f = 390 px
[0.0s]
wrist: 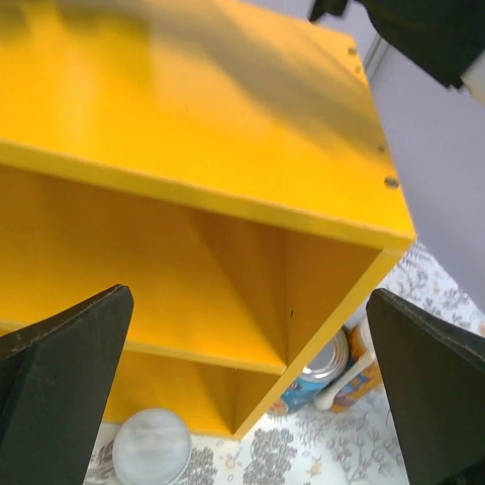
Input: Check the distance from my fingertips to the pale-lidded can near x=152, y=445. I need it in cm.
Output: It measures 26.8 cm.
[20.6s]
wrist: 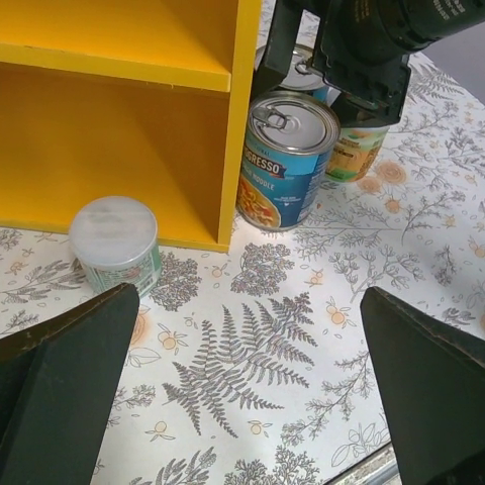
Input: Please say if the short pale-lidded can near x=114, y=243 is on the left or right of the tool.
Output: Should be left.
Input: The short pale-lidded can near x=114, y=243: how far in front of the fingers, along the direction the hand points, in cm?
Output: It's 11.7 cm.
